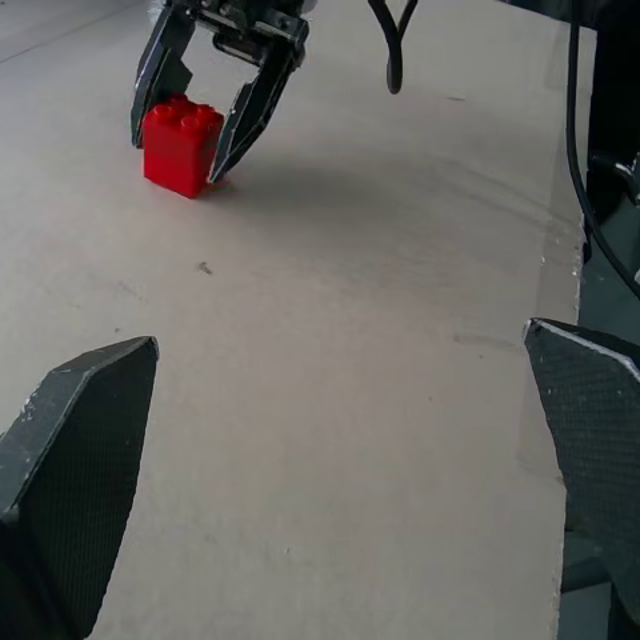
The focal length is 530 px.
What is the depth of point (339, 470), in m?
0.188
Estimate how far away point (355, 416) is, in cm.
20.4
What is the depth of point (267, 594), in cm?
15.8
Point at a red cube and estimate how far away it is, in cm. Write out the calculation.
Position in the image: (182, 144)
Endpoints: (166, 186), (189, 100)
Size in the image = √((189 − 166)² + (186 − 100)²) = 89 px
Physical size ≈ 4.6 cm
Distance from the camera = focal length × physical size / size in the image = 530 × 4.6 / 89 = 27.4 cm
